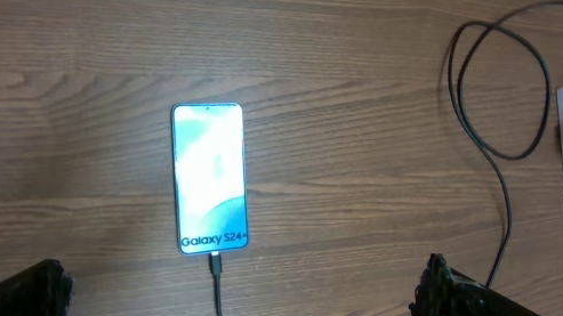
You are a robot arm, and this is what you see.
**Is the gripper lined up with the phone near (206, 122) to within 5 centimeters? True or false?**
False

**The phone near (206, 122) — how far ahead of the fingertips along the approach axis?**
The fingertips would draw level with the phone near (206, 122) after a forward move of 30.0 centimeters.

